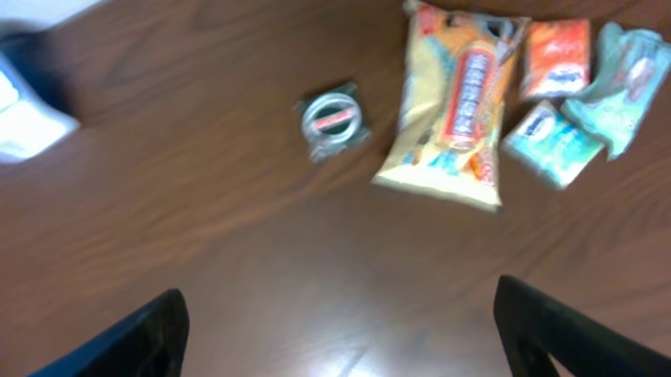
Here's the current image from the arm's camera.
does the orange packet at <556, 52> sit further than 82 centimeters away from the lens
no
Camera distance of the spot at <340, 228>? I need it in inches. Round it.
~15 inches
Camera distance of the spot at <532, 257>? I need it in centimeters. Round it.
~36 centimeters
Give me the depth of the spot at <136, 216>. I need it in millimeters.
~425 millimeters
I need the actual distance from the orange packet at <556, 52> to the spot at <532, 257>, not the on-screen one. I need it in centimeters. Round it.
~21 centimeters
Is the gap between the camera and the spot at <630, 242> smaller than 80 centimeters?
yes
